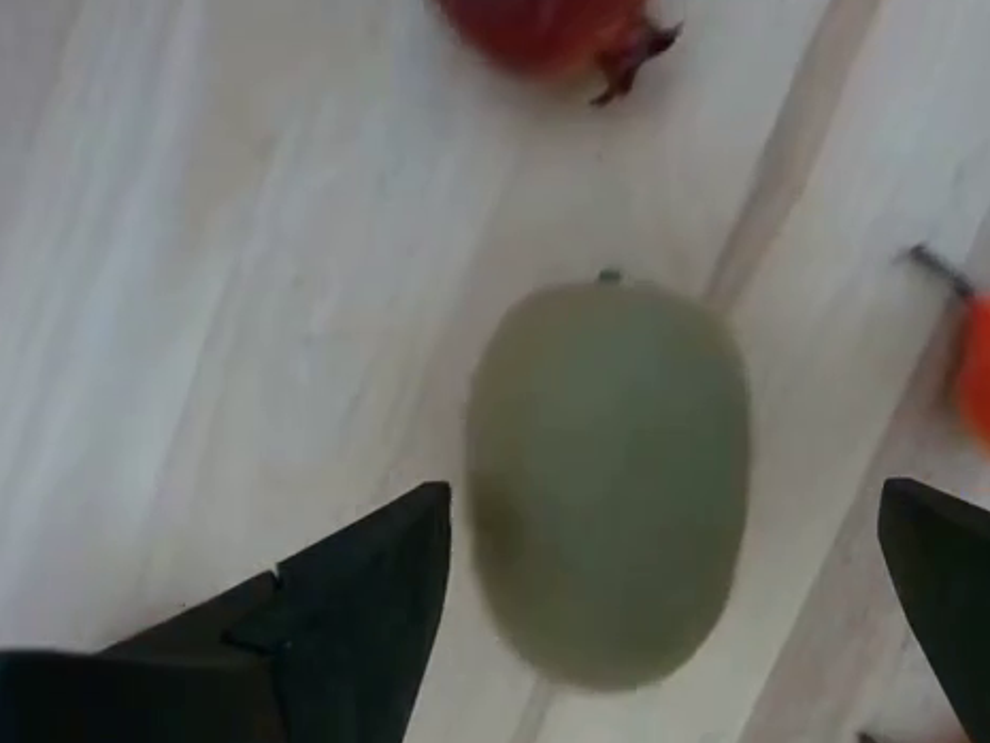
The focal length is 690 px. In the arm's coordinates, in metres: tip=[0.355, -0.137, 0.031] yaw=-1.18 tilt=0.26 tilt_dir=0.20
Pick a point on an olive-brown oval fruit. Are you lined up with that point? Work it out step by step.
Olive-brown oval fruit: pixel (609, 482)
Going straight down, the gripper lands at: (663, 503)
Gap right in the picture ≈ -0.009 m
Gap up in the picture ≈ 0.007 m
Picture right, in the arm's axes = (cos(yaw), sin(yaw)) = (cos(-1.18), sin(-1.18)) = (0.381, -0.925)
Picture up, in the arm's axes = (-sin(yaw), cos(yaw)) = (0.925, 0.381)
Move = gap right * picture right + gap up * picture up = -0.009 * (0.381, -0.925) + 0.007 * (0.925, 0.381) = (0.003, 0.011) m
New position = tip + move = (0.355, -0.137) + (0.003, 0.011) = (0.358, -0.126) m
Length of the move = sqrt(0.003^2 + 0.011^2) = 0.011 m
Lined up (within 0.02 m)? 0.011 < 0.02, so yes
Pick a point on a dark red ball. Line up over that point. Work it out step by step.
Dark red ball: pixel (548, 28)
Going straight down, the gripper lands at: (663, 503)
Gap right in the picture ≈ -0.017 m
Gap up in the picture ≈ 0.073 m
Picture right, in the arm's axes = (cos(yaw), sin(yaw)) = (cos(-1.18), sin(-1.18)) = (0.381, -0.925)
Picture up, in the arm's axes = (-sin(yaw), cos(yaw)) = (0.925, 0.381)
Move = gap right * picture right + gap up * picture up = -0.017 * (0.381, -0.925) + 0.073 * (0.925, 0.381) = (0.061, 0.044) m
New position = tip + move = (0.355, -0.137) + (0.061, 0.044) = (0.416, -0.093) m
Length of the move = sqrt(0.061^2 + 0.044^2) = 0.075 m
Lined up before the move (within 0.02 m)? 0.075 >= 0.02, so no
